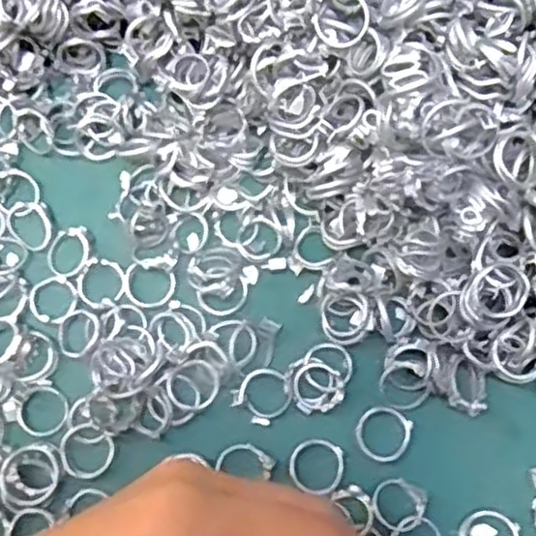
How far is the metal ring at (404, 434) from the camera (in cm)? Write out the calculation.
Edges: (354, 433), (412, 433)
True size: about 2.3 cm
Size in pixels = 412 - 354 = 58 px
Focal length: about 730 px
Depth = focal length * true size / size in pixels = 730 * 2.3 / 58 = 28.9 cm
